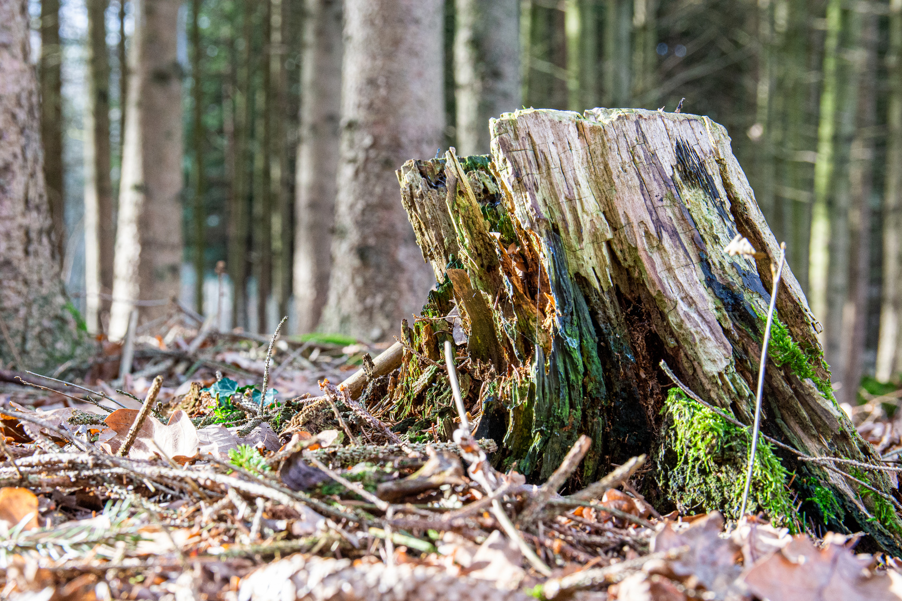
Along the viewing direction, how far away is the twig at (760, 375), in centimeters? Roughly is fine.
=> 55
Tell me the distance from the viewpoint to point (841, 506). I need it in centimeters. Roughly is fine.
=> 60
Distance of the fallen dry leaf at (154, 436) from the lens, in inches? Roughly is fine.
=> 24
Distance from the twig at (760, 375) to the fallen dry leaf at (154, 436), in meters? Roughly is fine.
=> 0.51
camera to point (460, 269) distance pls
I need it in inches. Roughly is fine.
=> 26
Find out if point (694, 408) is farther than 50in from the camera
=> No
